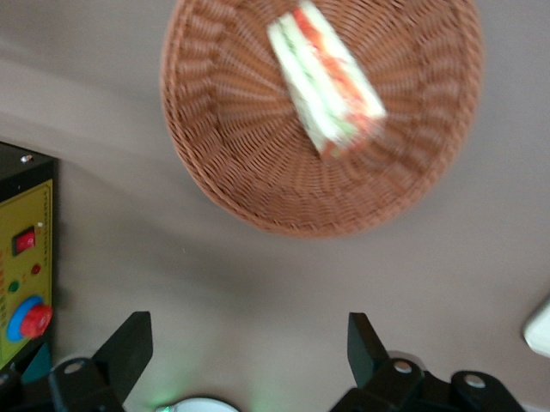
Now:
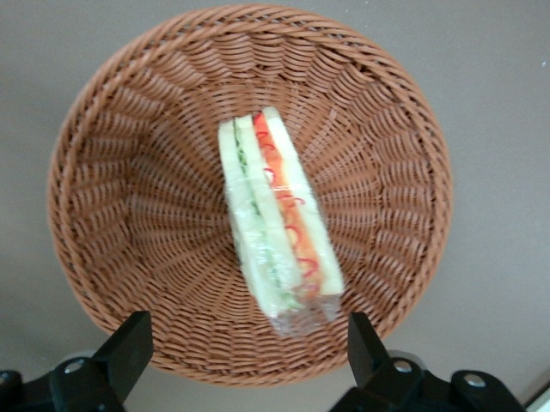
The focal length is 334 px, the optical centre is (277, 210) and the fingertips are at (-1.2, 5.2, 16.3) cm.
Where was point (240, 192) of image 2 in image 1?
[294, 69]
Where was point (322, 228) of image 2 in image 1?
[362, 76]
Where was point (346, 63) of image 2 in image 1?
out of view
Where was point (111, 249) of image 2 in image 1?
[212, 150]
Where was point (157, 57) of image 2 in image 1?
out of view
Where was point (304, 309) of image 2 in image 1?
[356, 130]
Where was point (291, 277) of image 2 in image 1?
[342, 109]
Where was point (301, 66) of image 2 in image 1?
out of view
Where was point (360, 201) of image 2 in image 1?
[401, 65]
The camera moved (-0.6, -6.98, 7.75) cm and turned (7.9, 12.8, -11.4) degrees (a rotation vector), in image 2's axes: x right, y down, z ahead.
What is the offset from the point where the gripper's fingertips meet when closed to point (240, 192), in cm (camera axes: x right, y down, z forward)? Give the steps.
In image 1: (294, 69)
Lens distortion: small
With the camera's turn undone = (294, 69) rotated by (-7.9, -12.8, 11.4) degrees = (242, 118)
Disparity in y = 118 - 192 = -74 px
Pixels from centre = 118 - 210 = -92 px
Depth = (focal length * move down - pixels from centre * move ahead) / disparity = (334 * (-6.98) - (-92) * 7.75) / (-74) = (-2331.32 - (-713)) / (-74) = -1618.32 / (-74) = 21.9 cm
Right of the camera = (x - centre x) * depth / focal length = (240 - 277) * 21.9 / 334 = -2.4 cm
Down from the camera = (y - centre y) * depth / focal length = (192 - 210) * 21.9 / 334 = -1.2 cm
Offset = (right, down, depth) - fingertips = (-2.4, -1.2, 21.9) - (-1.2, 5.2, 16.3) = (-1.2, -6.4, 5.6) cm
Between the fingers? no
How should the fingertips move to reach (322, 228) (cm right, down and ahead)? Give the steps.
In image 1: (362, 76)
Lens distortion: small
With the camera's turn undone = (362, 76) rotated by (-7.9, -12.8, 11.4) degrees = (302, 141)
Disparity in y = 141 - 228 = -87 px
Pixels from centre = 141 - 210 = -69 px
Depth = (focal length * move down - pixels from centre * move ahead) / disparity = (334 * (-6.98) - (-69) * 7.75) / (-87) = (-2331.32 - (-534.75)) / (-87) = -1796.57 / (-87) = 20.7 cm
Right of the camera = (x - centre x) * depth / focal length = (322 - 277) * 20.7 / 334 = 2.8 cm
Down from the camera = (y - centre y) * depth / focal length = (228 - 210) * 20.7 / 334 = 1.1 cm
Offset = (right, down, depth) - fingertips = (2.8, 1.1, 20.7) - (-1.2, 5.2, 16.3) = (4.0, -4.1, 4.4) cm
Between the fingers? no
